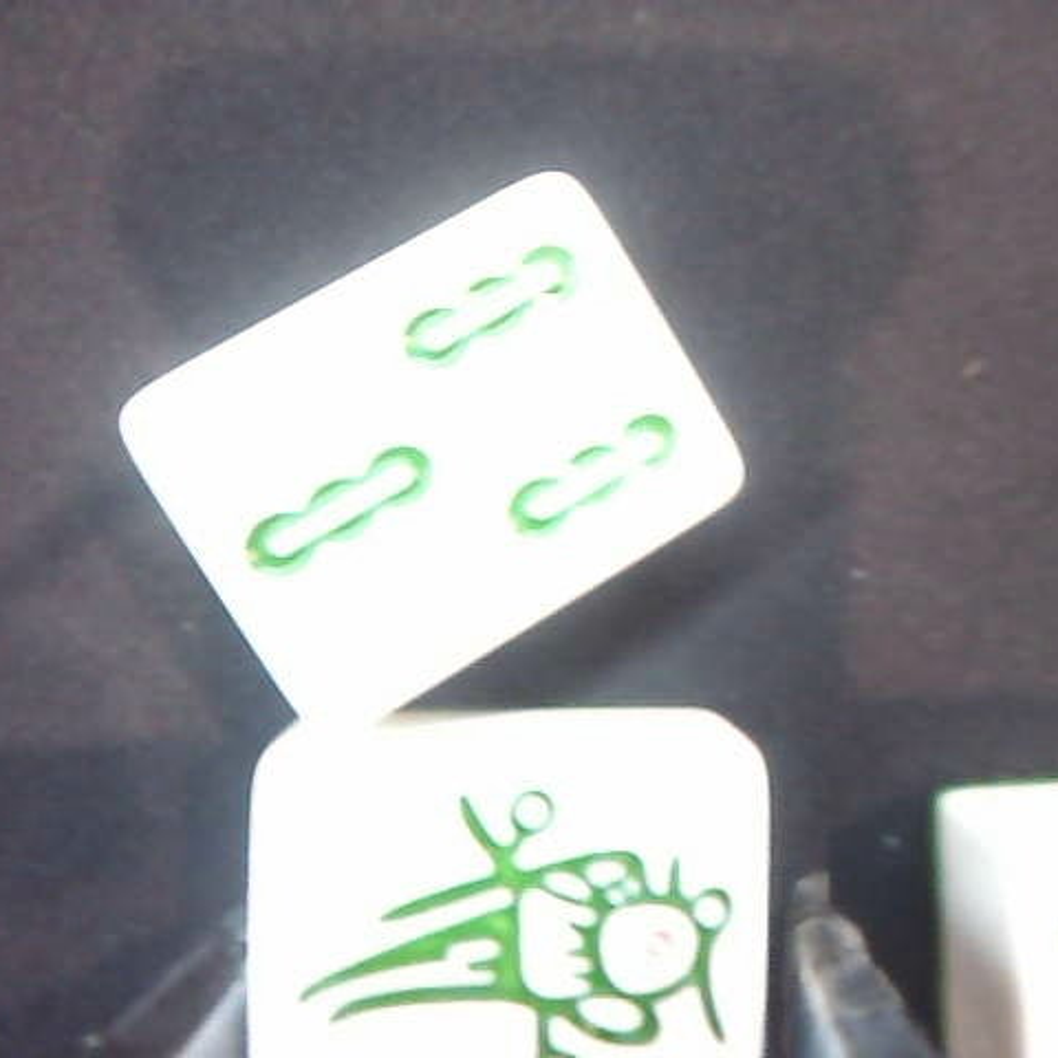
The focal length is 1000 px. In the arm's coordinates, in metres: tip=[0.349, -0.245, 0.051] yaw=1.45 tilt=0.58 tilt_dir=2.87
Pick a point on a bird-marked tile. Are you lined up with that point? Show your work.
Bird-marked tile: pixel (514, 904)
Where the gripper would land: (531, 932)
Error right in the picture ~ -0.001 m
Error up in the picture ~ 0.006 m
Picture right, in the arm's axes = (cos(yaw), sin(yaw)) = (cos(1.45), sin(1.45)) = (0.121, 0.993)
Picture up, in the arm's axes = (-sin(yaw), cos(yaw)) = (-0.993, 0.121)
Move = error right * picture right + error up * picture up = -0.001 * (0.121, 0.993) + 0.006 * (-0.993, 0.121) = (-0.006, 0.000) m
New position = tip + move = (0.349, -0.245) + (-0.006, 0.000) = (0.343, -0.245) m
Length of the move = sqrt((-0.006)**2 + 0.000**2) = 0.006 m
Lined up (within 0.02 m)? 0.006 < 0.02, so yes
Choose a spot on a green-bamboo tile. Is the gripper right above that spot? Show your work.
Green-bamboo tile: pixel (435, 444)
Where the gripper would land: (531, 932)
Error right in the picture ~ -0.009 m
Error up in the picture ~ 0.044 m
Picture right, in the arm's axes = (cos(yaw), sin(yaw)) = (cos(1.45), sin(1.45)) = (0.121, 0.993)
Picture up, in the arm's axes = (-sin(yaw), cos(yaw)) = (-0.993, 0.121)
Move = error right * picture right + error up * picture up = -0.009 * (0.121, 0.993) + 0.044 * (-0.993, 0.121) = (-0.045, -0.004) m
New position = tip + move = (0.349, -0.245) + (-0.045, -0.004) = (0.304, -0.249) m
Length of the move = sqrt((-0.045)**2 + (-0.004)**2) = 0.045 m
Lined up (within 0.02 m)? 0.045 >= 0.02, so no
